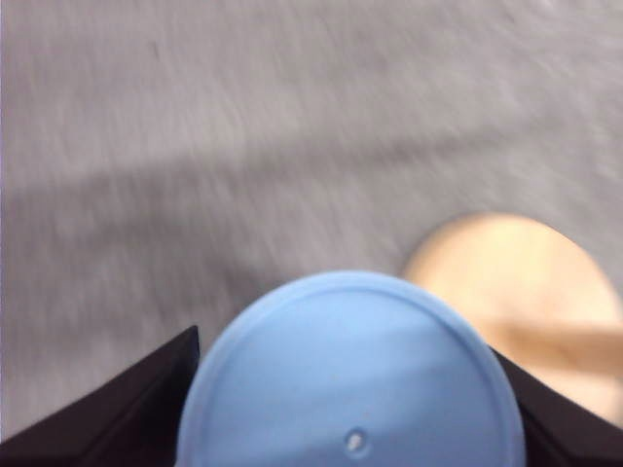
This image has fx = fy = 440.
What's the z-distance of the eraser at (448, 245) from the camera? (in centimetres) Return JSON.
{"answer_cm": null}
